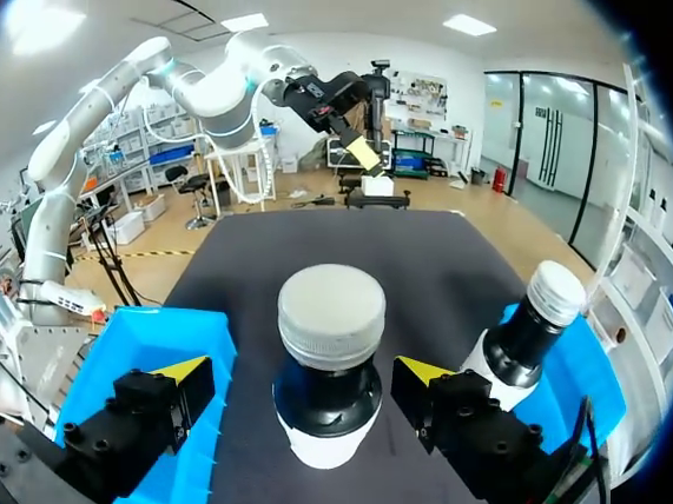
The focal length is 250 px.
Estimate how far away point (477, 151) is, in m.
3.651
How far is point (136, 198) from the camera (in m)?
3.194
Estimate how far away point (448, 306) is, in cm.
34.7
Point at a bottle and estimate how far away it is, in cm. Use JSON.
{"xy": [509, 351], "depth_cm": 11.8}
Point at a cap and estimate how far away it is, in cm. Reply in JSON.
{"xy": [331, 304], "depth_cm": 8.8}
